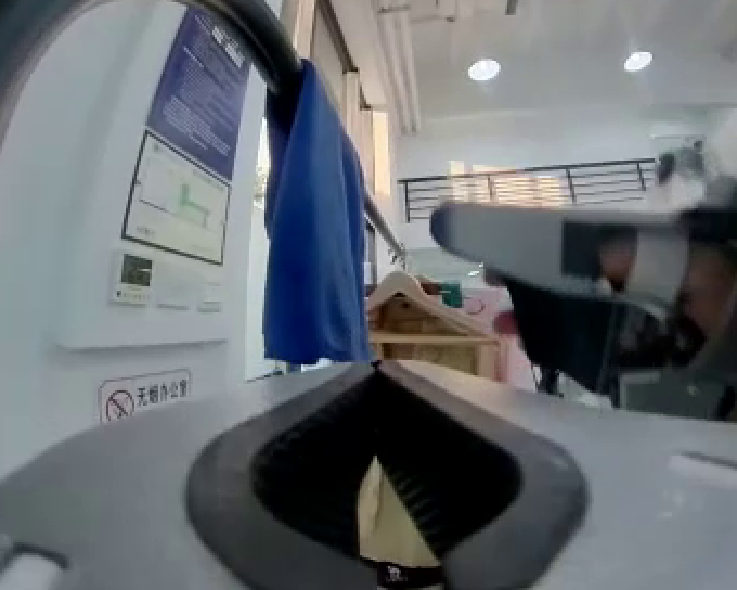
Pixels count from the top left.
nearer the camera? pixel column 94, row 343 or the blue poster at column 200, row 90 Pixel column 94, row 343.
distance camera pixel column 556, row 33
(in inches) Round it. Roughly 128 inches.
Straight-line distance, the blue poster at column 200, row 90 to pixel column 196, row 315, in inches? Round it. Roughly 20 inches.
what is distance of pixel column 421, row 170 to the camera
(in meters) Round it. Roughly 4.90 meters.
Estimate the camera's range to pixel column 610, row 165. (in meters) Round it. Roughly 4.30 meters.
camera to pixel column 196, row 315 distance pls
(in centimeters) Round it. Roughly 67 centimeters.
